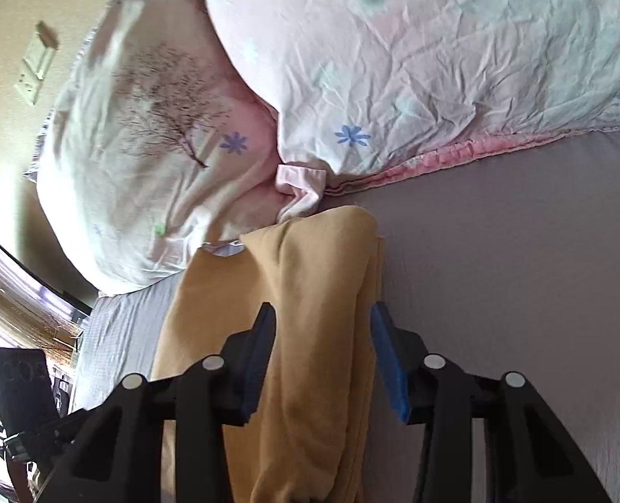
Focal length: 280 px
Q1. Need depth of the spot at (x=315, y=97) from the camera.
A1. 0.179 metres

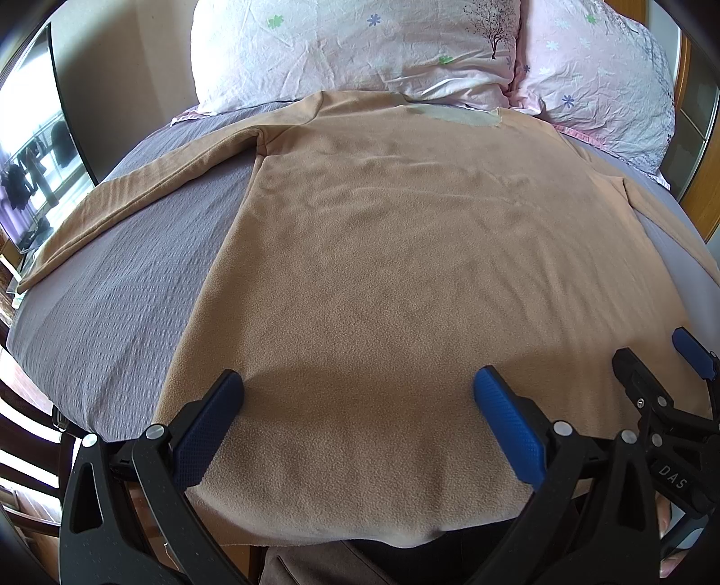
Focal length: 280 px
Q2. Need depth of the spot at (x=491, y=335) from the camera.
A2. 0.122 metres

